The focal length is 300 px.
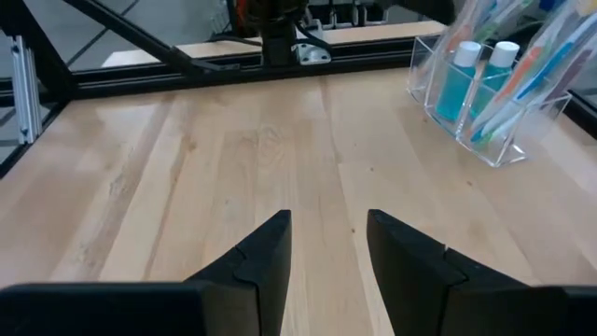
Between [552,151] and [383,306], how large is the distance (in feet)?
0.91

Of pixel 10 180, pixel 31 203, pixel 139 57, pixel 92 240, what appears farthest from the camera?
pixel 139 57

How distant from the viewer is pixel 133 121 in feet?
1.46

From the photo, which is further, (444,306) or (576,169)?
(576,169)

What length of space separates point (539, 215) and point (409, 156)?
0.13m

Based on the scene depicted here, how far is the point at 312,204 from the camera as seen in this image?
31.2cm

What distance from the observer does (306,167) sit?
0.35m

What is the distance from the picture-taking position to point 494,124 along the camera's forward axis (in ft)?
1.06

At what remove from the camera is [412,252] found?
7.3 centimetres

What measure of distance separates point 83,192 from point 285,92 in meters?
0.30

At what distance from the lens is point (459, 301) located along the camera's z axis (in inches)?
2.17

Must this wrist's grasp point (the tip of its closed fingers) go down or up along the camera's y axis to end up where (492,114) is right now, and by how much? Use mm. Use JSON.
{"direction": "up", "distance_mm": 78}

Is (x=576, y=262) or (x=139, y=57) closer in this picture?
(x=576, y=262)

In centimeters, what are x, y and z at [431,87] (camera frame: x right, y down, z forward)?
(16.6, -10.5, 38.3)

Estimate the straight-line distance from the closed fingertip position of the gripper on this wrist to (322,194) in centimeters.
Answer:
21.3

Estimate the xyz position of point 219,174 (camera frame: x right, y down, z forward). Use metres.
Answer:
(-0.095, 0.005, 0.354)

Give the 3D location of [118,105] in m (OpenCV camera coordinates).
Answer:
(-0.289, -0.102, 0.478)

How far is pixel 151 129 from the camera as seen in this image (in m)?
0.43

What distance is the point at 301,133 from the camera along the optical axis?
396 millimetres

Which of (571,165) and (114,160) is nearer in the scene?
(571,165)

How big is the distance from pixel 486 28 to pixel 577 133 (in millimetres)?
174

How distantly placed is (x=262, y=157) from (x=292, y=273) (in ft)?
0.51

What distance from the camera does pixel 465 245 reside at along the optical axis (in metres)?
0.27

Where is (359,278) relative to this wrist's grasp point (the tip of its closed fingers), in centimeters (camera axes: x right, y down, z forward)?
(3.9, 7.3, 14.4)

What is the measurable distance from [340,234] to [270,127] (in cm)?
19.0

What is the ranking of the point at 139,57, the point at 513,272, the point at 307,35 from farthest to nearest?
the point at 139,57 > the point at 307,35 > the point at 513,272

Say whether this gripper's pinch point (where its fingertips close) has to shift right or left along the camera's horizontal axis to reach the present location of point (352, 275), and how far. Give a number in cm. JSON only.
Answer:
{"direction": "right", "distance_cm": 3.3}
